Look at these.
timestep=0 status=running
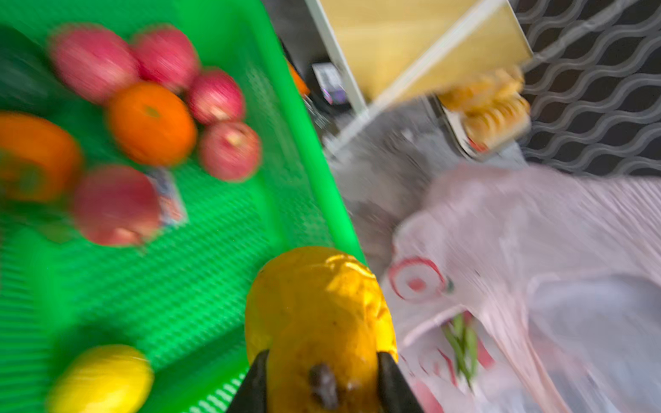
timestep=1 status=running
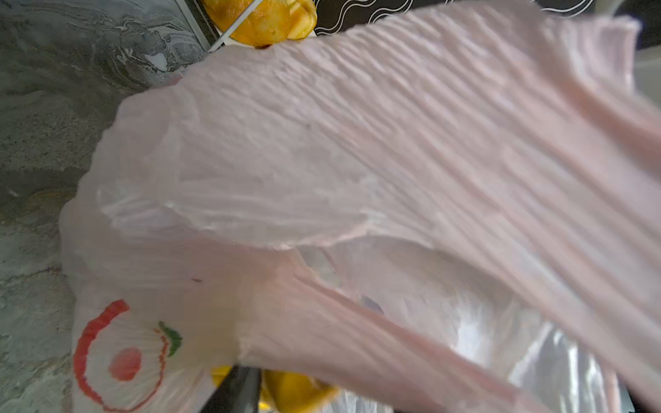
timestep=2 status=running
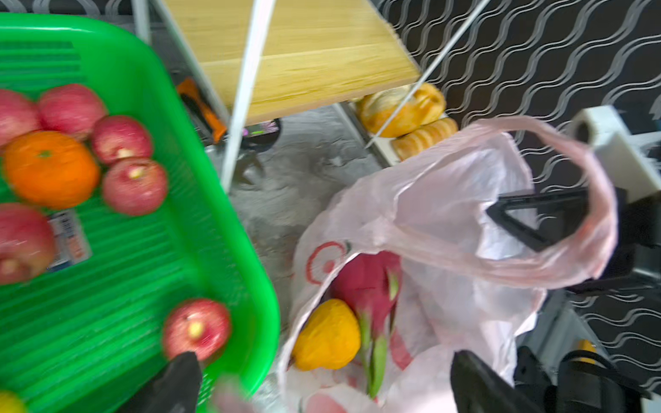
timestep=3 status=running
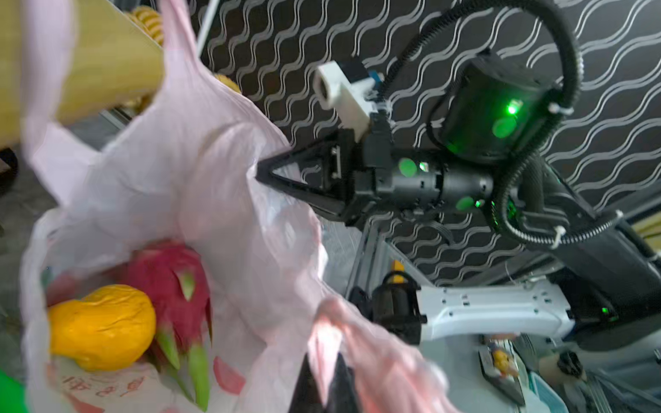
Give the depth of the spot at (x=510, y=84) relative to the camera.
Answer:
roughly 19.2 centimetres
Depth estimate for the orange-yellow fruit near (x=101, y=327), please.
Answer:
roughly 20.7 centimetres
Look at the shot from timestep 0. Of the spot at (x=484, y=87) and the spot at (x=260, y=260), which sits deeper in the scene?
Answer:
the spot at (x=484, y=87)
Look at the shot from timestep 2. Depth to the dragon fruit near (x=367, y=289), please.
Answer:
roughly 31.3 centimetres
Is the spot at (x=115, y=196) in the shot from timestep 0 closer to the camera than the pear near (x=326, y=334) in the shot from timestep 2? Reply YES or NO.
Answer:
YES
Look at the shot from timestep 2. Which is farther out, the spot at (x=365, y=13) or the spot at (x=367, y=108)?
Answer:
the spot at (x=367, y=108)
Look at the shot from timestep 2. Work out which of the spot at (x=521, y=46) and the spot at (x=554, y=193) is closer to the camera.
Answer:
the spot at (x=554, y=193)
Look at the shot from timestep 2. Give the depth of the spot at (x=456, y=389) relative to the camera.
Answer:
roughly 9.5 centimetres
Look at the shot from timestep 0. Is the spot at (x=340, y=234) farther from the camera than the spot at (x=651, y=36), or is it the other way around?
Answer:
the spot at (x=651, y=36)
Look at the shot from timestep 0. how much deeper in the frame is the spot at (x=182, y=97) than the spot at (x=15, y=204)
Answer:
roughly 7.9 centimetres
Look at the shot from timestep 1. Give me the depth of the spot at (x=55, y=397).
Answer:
roughly 18.0 centimetres
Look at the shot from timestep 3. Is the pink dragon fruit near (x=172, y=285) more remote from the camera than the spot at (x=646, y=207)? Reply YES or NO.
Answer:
NO
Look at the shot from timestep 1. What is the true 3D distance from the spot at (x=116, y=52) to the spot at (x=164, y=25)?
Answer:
roughly 7.1 centimetres
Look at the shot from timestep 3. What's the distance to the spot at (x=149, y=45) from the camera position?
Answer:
roughly 35.4 centimetres
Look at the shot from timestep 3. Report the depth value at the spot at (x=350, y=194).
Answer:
roughly 21.6 centimetres
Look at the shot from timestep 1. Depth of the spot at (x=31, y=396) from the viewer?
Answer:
roughly 17.2 centimetres
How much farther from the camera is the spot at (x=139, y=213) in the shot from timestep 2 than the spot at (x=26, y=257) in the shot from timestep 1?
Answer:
11.0 centimetres
